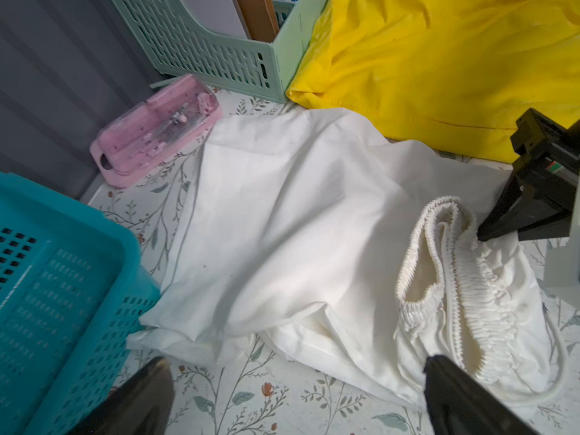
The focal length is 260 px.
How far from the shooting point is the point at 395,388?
233 mm

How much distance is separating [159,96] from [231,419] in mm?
425

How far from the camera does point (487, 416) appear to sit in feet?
0.21

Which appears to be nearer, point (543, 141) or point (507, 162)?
point (543, 141)

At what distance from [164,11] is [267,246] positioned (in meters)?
0.32

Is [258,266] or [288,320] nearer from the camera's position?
[288,320]

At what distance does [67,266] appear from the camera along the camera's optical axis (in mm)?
347

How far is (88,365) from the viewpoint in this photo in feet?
0.75

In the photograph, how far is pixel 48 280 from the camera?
34.4 centimetres

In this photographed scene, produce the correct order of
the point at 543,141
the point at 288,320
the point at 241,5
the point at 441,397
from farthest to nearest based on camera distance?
the point at 241,5 → the point at 288,320 → the point at 543,141 → the point at 441,397

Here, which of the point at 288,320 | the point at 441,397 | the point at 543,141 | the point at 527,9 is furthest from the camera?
the point at 527,9

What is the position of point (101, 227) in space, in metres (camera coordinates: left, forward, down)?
(0.171, 0.242, 0.009)

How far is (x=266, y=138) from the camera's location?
37.1 centimetres

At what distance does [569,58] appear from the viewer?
32.6cm

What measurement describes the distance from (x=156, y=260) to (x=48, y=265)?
0.491 ft

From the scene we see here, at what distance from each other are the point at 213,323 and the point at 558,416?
13.15 inches

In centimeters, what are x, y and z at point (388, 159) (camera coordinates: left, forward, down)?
(-12.5, 32.9, -6.9)

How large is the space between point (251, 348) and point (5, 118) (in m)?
0.38

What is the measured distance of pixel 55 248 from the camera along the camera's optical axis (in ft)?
1.18

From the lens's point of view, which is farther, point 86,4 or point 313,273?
point 86,4

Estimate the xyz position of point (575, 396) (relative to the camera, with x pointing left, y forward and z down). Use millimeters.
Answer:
(-257, 227, 151)

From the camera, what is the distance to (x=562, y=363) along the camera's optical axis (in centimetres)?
23.8

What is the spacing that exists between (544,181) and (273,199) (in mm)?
258
